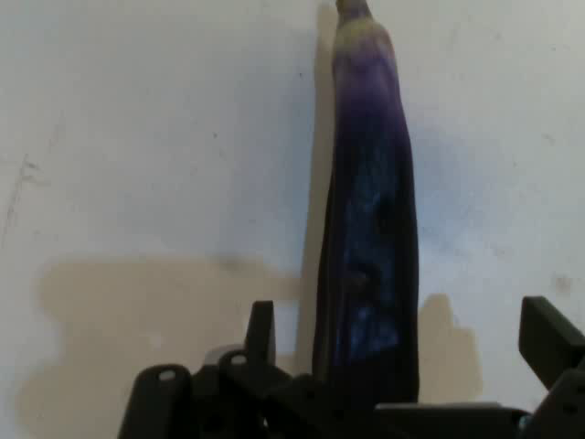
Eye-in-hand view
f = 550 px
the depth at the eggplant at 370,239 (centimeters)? 20.3
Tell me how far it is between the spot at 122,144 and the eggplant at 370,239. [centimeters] 11.6
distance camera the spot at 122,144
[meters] 0.240
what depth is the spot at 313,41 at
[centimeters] 25.0
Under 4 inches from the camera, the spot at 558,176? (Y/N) N
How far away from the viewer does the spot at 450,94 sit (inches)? 9.9
